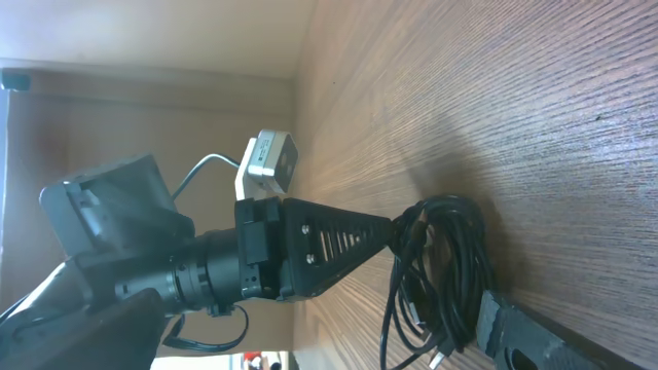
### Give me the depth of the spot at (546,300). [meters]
0.154 m

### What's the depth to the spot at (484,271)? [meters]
0.183 m

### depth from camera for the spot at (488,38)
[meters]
0.193 m

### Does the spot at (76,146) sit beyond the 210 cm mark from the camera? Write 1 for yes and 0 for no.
0

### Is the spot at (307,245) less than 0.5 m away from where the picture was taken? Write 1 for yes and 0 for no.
1

